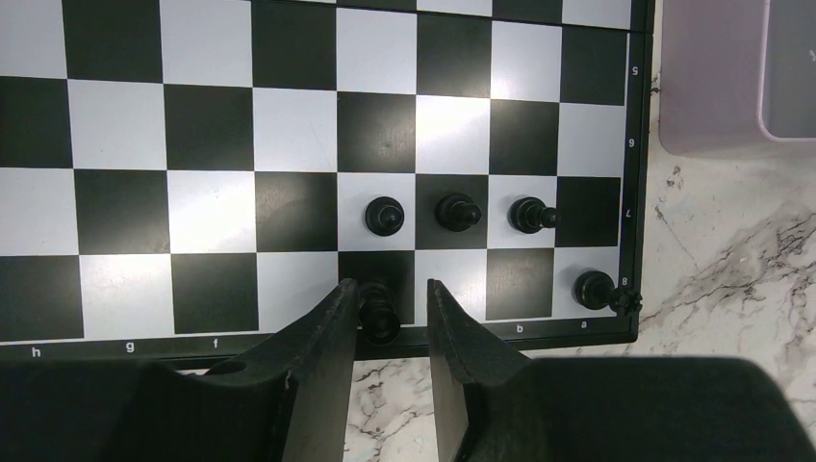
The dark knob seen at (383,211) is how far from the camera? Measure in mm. 162 millimetres
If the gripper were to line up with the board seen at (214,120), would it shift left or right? Left
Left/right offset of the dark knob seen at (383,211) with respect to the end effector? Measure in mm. 4 millimetres to the left
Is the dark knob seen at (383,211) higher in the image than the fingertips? Yes
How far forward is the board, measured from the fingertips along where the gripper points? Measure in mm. 53 millimetres
